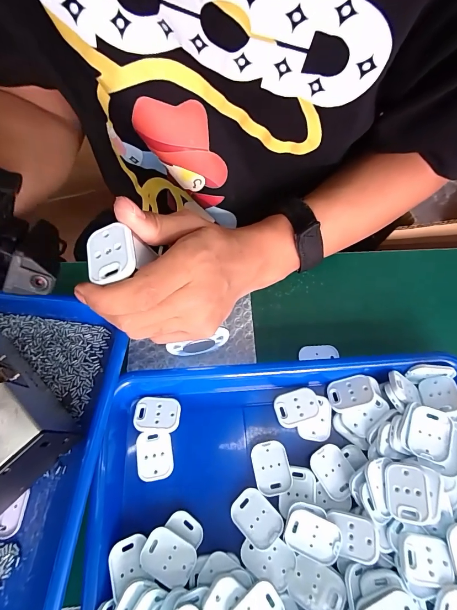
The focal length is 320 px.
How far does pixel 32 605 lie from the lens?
23.2 centimetres

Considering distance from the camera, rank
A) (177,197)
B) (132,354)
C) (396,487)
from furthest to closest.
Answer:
(177,197) → (132,354) → (396,487)

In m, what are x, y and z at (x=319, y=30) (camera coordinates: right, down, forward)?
(0.050, -0.152, 0.176)

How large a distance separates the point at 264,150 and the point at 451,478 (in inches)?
11.85

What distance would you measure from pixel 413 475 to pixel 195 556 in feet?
0.58

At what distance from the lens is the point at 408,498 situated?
242 millimetres

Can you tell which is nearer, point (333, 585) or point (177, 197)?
point (333, 585)

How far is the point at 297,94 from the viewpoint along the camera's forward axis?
21.8cm

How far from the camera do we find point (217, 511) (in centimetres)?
25.9

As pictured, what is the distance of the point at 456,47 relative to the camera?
18.6 centimetres

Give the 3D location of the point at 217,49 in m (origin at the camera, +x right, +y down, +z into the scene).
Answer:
(-0.007, -0.162, 0.203)

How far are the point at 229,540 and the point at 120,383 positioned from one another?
15.1 centimetres

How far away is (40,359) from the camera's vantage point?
0.30 metres

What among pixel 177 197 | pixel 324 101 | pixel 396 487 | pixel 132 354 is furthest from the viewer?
pixel 177 197

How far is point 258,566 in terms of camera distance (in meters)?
0.24

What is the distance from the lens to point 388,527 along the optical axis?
243 mm

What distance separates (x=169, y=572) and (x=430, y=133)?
38.6cm

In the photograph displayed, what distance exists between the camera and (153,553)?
0.790ft

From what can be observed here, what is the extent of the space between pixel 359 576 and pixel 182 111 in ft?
1.21

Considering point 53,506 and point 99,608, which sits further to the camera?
point 53,506

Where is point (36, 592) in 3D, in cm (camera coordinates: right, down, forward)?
(-14.1, 21.1, 23.5)

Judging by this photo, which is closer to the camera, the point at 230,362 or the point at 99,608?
the point at 99,608

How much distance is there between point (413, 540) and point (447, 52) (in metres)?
0.32
